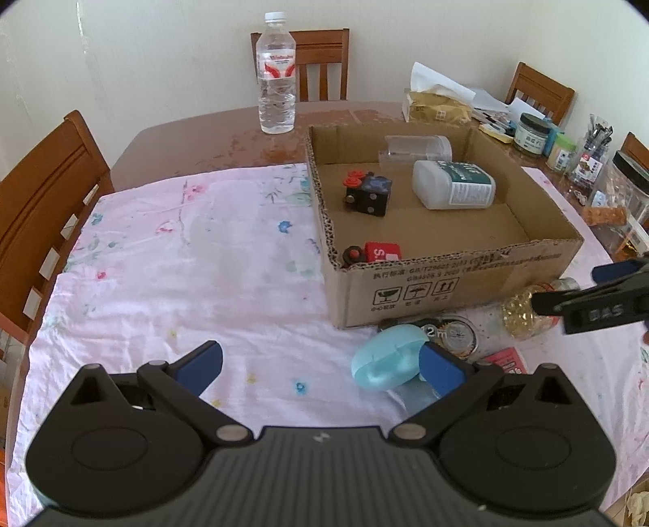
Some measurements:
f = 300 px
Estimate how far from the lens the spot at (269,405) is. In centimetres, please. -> 20.0
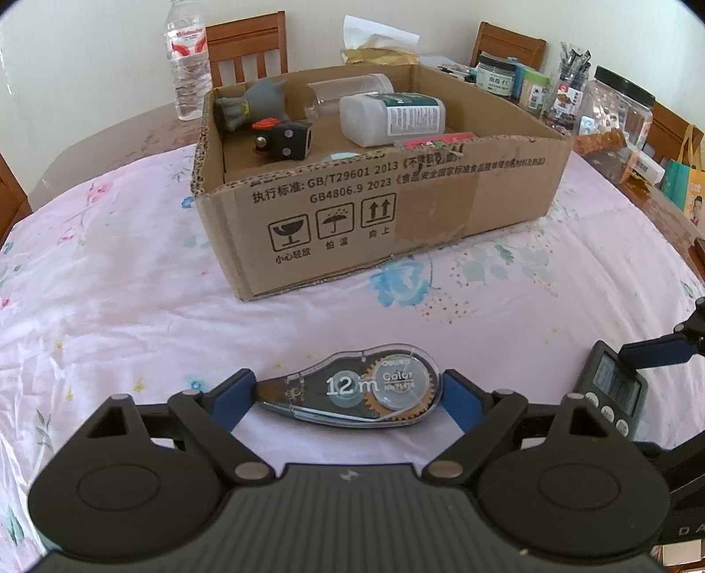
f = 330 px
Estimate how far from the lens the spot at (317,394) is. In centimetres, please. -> 13.8
